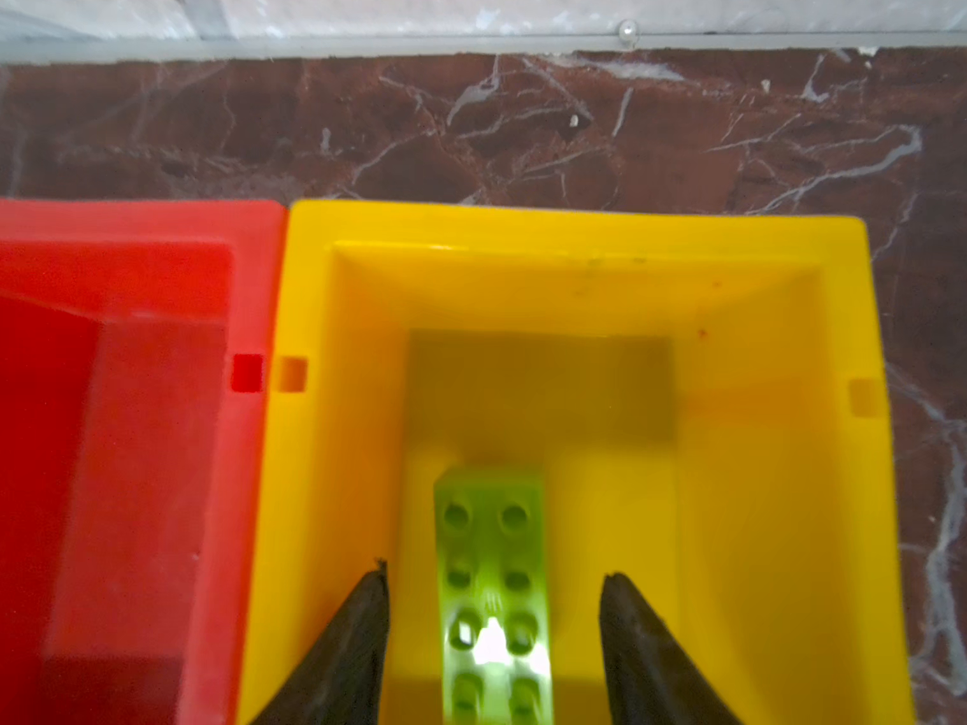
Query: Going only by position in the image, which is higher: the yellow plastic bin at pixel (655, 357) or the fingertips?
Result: the yellow plastic bin at pixel (655, 357)
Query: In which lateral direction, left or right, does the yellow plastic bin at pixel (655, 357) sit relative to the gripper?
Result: right
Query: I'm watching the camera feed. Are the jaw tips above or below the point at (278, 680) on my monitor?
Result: above
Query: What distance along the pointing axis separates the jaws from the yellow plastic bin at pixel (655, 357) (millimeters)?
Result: approx. 78 mm
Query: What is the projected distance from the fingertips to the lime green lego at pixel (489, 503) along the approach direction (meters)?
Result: approx. 0.027 m
